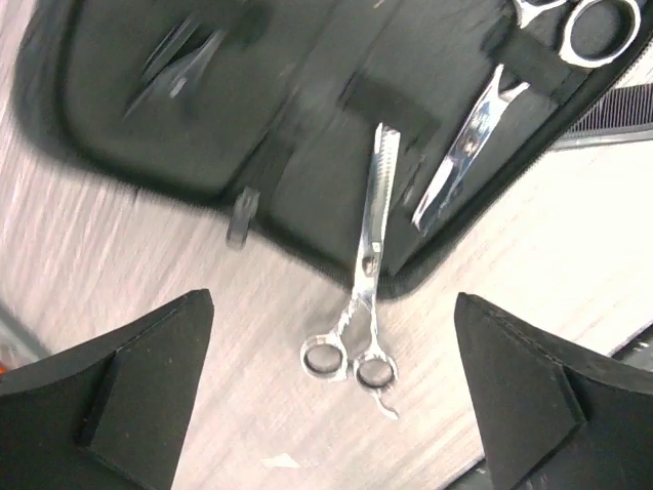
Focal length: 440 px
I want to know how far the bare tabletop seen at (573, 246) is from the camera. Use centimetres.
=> 21.7 centimetres
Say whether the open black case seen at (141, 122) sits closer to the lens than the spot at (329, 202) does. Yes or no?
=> Yes
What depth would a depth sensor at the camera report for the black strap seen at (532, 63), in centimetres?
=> 17.5 centimetres
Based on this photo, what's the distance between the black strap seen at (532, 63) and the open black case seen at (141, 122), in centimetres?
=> 15.5 centimetres
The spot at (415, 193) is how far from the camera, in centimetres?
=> 21.0 centimetres
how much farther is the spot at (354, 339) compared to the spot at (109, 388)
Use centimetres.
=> 16.5 centimetres
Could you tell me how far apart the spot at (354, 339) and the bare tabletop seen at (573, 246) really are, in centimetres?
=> 12.5 centimetres
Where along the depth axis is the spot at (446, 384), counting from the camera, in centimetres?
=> 26.0 centimetres
